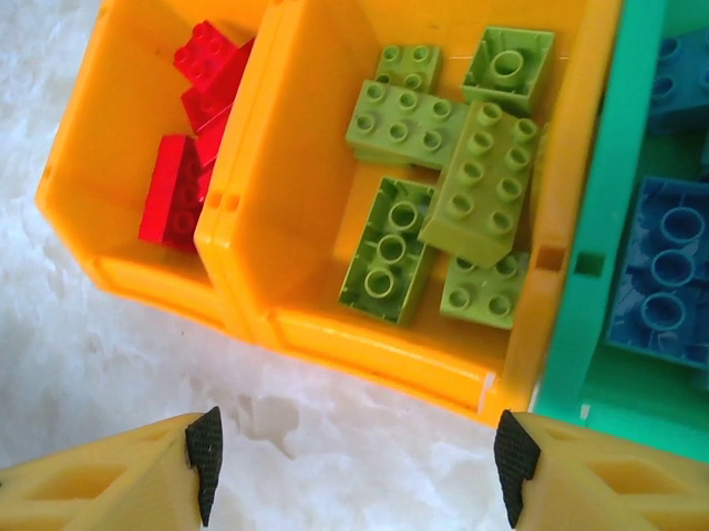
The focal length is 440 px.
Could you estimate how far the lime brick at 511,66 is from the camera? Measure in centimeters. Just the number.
19.3

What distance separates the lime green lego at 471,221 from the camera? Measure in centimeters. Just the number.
15.8

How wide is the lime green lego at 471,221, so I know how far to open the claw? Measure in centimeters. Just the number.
3.1

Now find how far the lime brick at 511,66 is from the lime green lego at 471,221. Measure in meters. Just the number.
0.085

